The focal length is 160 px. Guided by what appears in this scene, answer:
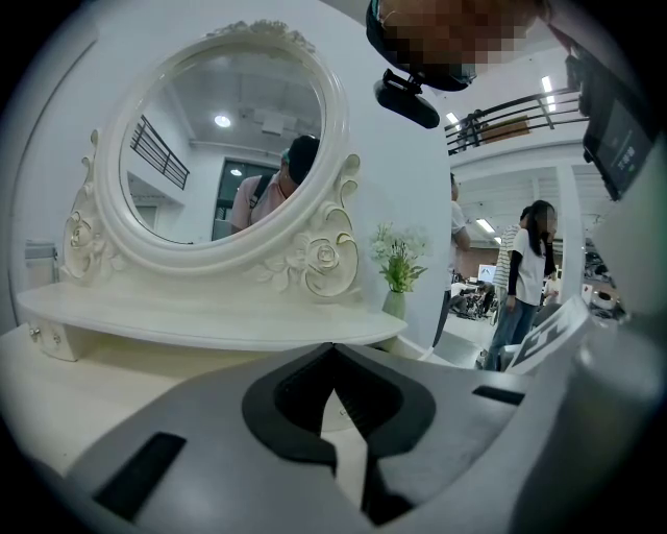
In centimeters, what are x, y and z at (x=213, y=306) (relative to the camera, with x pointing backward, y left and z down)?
(-21.7, 19.7, 6.7)

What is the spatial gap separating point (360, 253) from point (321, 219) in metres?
0.16

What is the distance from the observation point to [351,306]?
32.1cm

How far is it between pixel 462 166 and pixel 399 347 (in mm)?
3617

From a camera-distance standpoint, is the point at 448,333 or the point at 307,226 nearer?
the point at 307,226

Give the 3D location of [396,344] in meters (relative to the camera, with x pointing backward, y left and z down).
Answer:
(-0.237, -0.106, 0.133)

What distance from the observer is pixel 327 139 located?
270 millimetres

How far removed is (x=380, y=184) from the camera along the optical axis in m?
0.40

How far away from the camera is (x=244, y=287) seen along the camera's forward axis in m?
0.25

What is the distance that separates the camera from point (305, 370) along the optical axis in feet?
0.24

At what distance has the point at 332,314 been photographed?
26.4cm

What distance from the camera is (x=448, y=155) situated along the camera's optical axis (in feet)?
1.99

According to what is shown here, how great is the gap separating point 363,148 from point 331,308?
1.361 ft

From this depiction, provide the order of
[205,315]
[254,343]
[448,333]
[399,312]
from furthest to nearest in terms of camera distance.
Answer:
[448,333] → [399,312] → [205,315] → [254,343]

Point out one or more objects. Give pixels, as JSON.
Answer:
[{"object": "oval mirror", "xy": [224, 156]}]

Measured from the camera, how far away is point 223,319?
183 millimetres

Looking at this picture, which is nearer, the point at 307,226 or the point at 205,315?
the point at 205,315

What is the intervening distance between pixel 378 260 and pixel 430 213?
43.5 centimetres
